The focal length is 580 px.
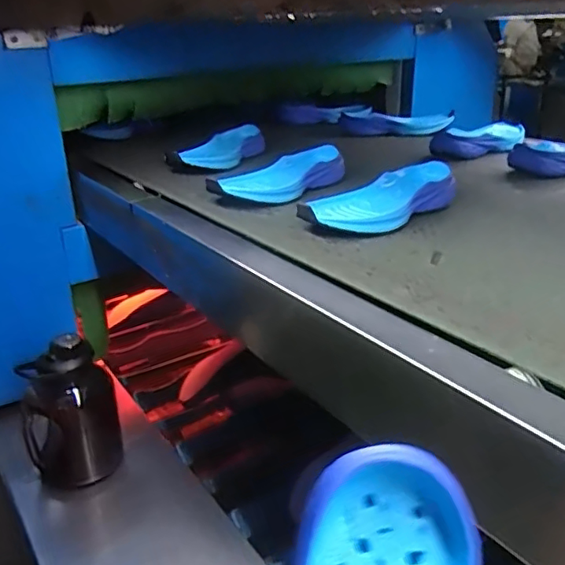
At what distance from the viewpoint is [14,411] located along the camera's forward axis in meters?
1.052

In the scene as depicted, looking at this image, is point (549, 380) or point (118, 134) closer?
point (549, 380)

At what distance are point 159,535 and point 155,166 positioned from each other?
58.2cm

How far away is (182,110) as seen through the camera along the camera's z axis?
1.169 metres

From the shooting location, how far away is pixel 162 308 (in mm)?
1560

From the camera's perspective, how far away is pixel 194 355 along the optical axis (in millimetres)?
1310

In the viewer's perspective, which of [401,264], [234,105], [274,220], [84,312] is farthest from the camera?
[234,105]

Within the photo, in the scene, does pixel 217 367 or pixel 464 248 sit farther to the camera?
pixel 217 367

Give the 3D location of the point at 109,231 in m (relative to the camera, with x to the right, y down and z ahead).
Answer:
(-0.279, -0.082, 0.932)

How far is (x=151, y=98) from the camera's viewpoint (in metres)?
1.096

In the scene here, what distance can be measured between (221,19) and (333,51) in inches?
11.37

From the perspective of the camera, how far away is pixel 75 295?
1090 mm

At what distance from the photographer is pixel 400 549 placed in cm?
26.3

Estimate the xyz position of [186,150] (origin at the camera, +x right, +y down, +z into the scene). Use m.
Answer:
(-0.161, -0.221, 0.970)

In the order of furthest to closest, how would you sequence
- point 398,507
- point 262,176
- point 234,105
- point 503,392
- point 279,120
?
point 279,120
point 234,105
point 262,176
point 503,392
point 398,507

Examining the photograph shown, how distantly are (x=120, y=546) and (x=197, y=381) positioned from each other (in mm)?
414

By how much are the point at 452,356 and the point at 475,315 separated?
0.265 ft

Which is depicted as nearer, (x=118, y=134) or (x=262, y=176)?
(x=262, y=176)

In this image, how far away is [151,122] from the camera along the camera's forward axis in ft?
3.867

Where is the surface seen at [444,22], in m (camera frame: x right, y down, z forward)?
(0.351, -0.563, 1.249)

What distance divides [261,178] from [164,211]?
153 millimetres

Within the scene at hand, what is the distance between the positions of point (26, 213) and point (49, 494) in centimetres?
49.7

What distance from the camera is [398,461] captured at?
0.255 metres
